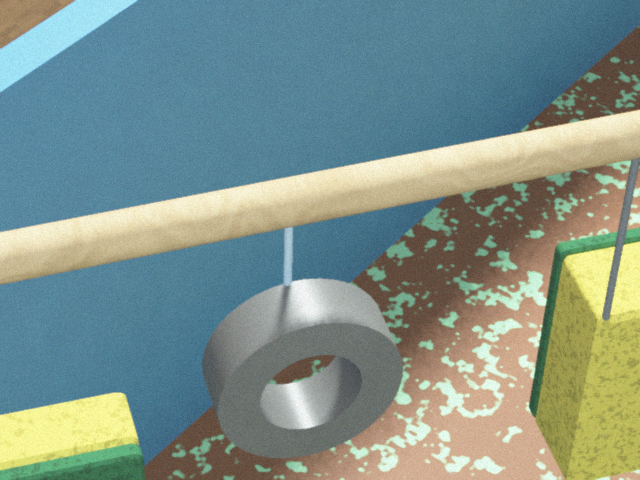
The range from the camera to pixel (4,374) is 822 mm.
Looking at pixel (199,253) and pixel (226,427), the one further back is pixel (199,253).
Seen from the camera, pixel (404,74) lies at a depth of 1011 mm.
